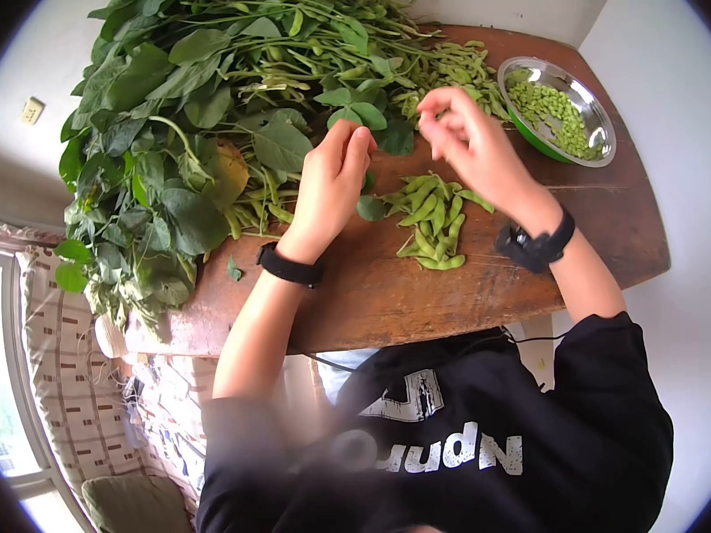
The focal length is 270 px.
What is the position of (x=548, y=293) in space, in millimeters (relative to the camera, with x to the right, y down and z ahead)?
(258, 37, 299)

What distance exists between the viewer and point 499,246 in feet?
0.951

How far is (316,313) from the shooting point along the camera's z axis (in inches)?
13.05

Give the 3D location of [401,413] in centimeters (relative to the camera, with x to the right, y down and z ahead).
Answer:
(5.0, 16.3, 26.8)

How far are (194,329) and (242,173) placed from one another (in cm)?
23.9

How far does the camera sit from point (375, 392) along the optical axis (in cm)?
42.3

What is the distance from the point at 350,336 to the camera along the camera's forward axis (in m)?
0.325

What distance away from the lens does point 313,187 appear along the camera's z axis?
0.790ft

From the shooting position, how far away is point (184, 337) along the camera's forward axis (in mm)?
355

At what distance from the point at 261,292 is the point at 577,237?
0.335 metres

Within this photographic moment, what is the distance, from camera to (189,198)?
10.54 inches

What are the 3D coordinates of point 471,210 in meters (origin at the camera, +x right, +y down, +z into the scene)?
(0.151, -0.074, 0.328)

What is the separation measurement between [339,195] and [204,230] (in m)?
0.179

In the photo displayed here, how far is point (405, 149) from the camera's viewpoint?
0.346m

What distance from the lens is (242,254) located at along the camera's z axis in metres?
0.359

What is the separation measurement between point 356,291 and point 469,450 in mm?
221

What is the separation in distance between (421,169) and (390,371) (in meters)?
0.317
